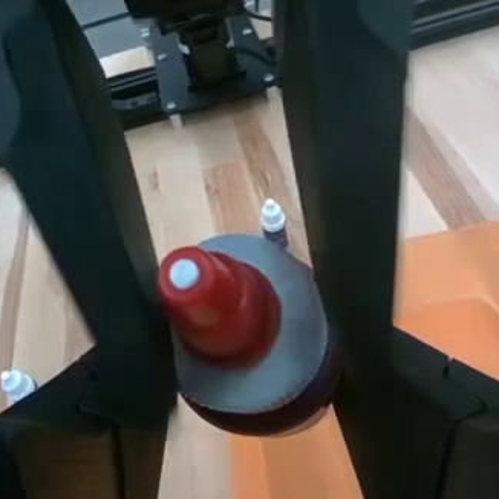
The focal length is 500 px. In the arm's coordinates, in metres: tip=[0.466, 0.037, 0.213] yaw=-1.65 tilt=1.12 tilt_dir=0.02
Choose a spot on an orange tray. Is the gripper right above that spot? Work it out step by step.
Orange tray: pixel (484, 305)
Where the gripper would land: (247, 314)
Offset right in the image ≈ 0.139 m
Offset up in the image ≈ 0.128 m
Image right, in the arm's axes = (cos(yaw), sin(yaw)) = (cos(-1.65), sin(-1.65)) = (-0.079, -0.997)
Image up, in the arm's axes = (-sin(yaw), cos(yaw)) = (0.997, -0.079)
Move = offset right × image right + offset up × image up = 0.139 × (-0.079, -0.997) + 0.128 × (0.997, -0.079) = (0.117, -0.149) m
Goal = tip + move = (0.466, 0.037) + (0.117, -0.149) = (0.583, -0.112) m
Distance to move = √(0.117² + (-0.149)²) = 0.189 m
Lined up (within 0.02 m)? 0.189 ≥ 0.02, so no
